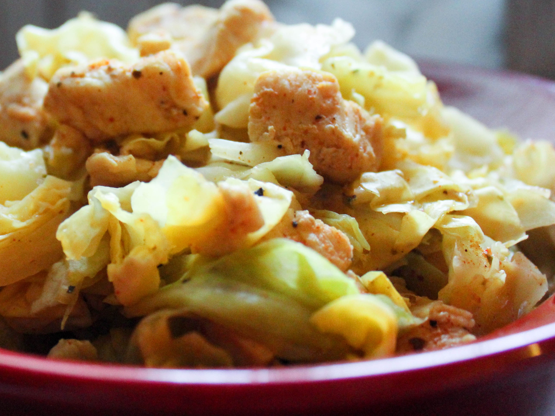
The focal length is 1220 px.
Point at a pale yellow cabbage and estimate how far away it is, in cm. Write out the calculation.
Position in the image: (264, 296)
Endpoints: (129, 307), (357, 293)
Apparent size = sqrt((357 - 129)^2 + (307 - 293)^2) = 228 px
True size: about 4.6 cm
Distance = focal length * true size / apparent size = 1220 * 4.6 / 228 = 24.6 cm
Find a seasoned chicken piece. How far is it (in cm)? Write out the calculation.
Position in the image: (127, 96)
Endpoints: (45, 99), (202, 94)
Apparent size = sqrt((202 - 45)^2 + (99 - 94)^2) = 157 px
True size: about 3.7 cm
Distance = focal length * true size / apparent size = 1220 * 3.7 / 157 = 28.8 cm
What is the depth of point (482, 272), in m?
0.270
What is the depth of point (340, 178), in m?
0.286
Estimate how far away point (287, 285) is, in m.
0.247
